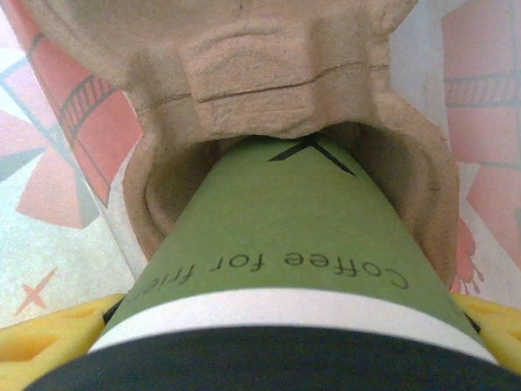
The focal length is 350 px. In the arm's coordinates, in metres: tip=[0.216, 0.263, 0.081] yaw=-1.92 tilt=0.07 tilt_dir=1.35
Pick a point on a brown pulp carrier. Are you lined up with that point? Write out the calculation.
Brown pulp carrier: pixel (254, 66)
Where the gripper would land: (291, 188)
Error right in the picture ≈ -0.009 m
Error up in the picture ≈ 0.060 m
Picture right, in the arm's axes = (cos(yaw), sin(yaw)) = (cos(-1.92), sin(-1.92)) = (-0.342, -0.940)
Picture up, in the arm's axes = (-sin(yaw), cos(yaw)) = (0.940, -0.342)
Move = error right × picture right + error up × picture up = -0.009 × (-0.342, -0.940) + 0.060 × (0.940, -0.342) = (0.059, -0.012) m
New position = tip + move = (0.216, 0.263) + (0.059, -0.012) = (0.275, 0.251) m
Length of the move = √(0.059² + (-0.012)²) = 0.060 m
Lined up (within 0.02 m)? 0.060 ≥ 0.02, so no
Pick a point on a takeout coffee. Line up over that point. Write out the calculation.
Takeout coffee: pixel (281, 242)
Where the gripper would land: (291, 188)
Error right in the picture ≈ 0.001 m
Error up in the picture ≈ 0.033 m (measured parallel to the ground, though from here the point appears below the landing spot)
Picture right, in the arm's axes = (cos(yaw), sin(yaw)) = (cos(-1.92), sin(-1.92)) = (-0.342, -0.940)
Picture up, in the arm's axes = (-sin(yaw), cos(yaw)) = (0.940, -0.342)
Move = error right × picture right + error up × picture up = 0.001 × (-0.342, -0.940) + 0.033 × (0.940, -0.342) = (0.031, -0.012) m
New position = tip + move = (0.216, 0.263) + (0.031, -0.012) = (0.247, 0.251) m
Length of the move = √(0.031² + (-0.012)²) = 0.033 m
Lined up to begin with (within 0.02 m)? 0.033 ≥ 0.02, so no
